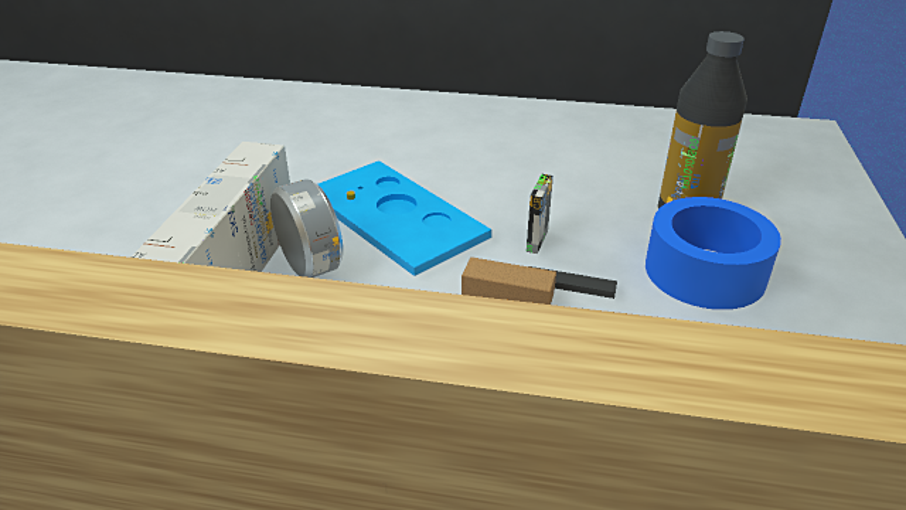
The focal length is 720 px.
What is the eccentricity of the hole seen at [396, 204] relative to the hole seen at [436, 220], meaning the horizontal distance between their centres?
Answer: 5.1 cm
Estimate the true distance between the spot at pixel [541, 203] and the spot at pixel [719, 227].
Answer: 17.2 cm
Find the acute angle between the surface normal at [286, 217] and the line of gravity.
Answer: 88 degrees
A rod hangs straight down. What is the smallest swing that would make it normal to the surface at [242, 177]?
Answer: 0 degrees
